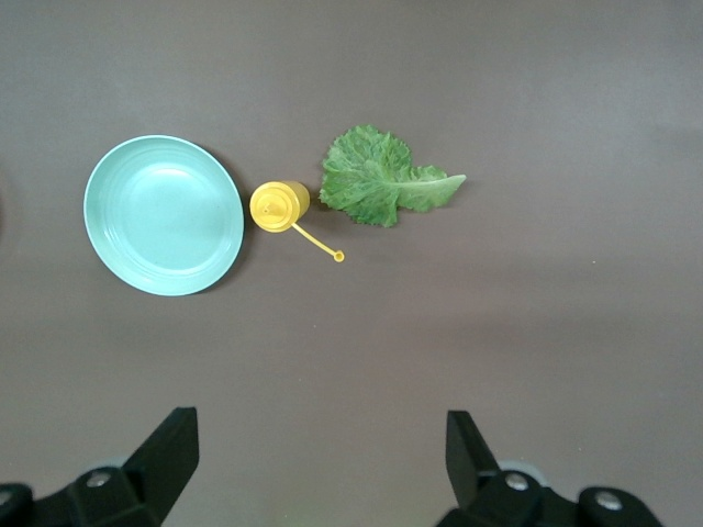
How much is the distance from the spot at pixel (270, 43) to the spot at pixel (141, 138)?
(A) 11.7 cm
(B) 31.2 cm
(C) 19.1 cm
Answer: C
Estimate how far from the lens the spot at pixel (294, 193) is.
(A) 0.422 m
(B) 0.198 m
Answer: A
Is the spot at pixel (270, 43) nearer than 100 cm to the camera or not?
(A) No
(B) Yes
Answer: B
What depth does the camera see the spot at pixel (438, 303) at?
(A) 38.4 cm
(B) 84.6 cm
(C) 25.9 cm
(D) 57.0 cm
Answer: D
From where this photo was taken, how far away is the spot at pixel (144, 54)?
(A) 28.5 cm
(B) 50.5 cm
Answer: B
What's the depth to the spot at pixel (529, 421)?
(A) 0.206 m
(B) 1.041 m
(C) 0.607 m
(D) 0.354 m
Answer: C
